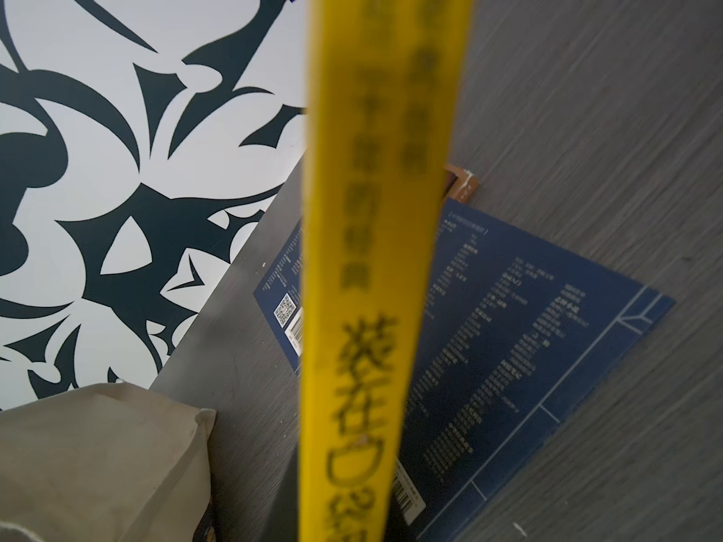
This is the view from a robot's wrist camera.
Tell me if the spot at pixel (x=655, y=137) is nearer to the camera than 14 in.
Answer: Yes
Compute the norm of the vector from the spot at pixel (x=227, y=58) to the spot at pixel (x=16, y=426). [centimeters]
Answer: 44.4 cm
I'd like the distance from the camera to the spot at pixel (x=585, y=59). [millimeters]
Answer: 225 mm
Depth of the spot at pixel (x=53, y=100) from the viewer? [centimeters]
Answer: 35.8 cm
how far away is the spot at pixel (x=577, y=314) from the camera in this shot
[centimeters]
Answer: 17.0 cm
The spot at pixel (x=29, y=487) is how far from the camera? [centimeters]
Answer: 17.7 cm
